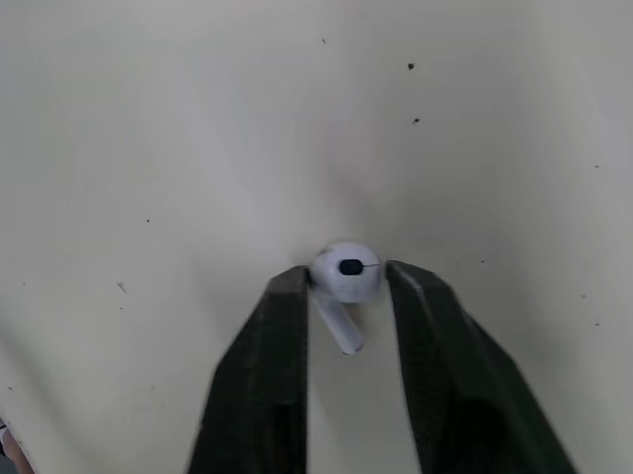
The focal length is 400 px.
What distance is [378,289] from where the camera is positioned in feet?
0.335

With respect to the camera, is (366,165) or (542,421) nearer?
(542,421)

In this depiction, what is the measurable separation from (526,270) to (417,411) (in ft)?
0.178

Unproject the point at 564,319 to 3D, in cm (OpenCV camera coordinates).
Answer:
(6.9, 2.3, 11.1)

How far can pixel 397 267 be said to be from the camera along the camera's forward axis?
92 millimetres

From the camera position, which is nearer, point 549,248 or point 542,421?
point 542,421

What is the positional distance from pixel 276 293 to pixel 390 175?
0.145 feet

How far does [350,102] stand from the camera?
9.9cm

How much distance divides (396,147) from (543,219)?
0.144ft

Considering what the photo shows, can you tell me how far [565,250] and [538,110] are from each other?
0.124 ft

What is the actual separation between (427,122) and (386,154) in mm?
13

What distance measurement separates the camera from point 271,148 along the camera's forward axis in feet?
0.335

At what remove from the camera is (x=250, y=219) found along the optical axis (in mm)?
106

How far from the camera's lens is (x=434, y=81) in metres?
0.097

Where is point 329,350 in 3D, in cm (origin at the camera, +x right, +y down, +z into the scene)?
(0.4, 3.1, 11.0)

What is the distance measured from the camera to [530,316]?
0.110 metres

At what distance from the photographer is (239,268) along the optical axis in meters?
0.109

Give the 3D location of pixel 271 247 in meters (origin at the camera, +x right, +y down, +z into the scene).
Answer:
(-0.012, 0.003, 0.107)

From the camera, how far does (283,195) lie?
0.104 m
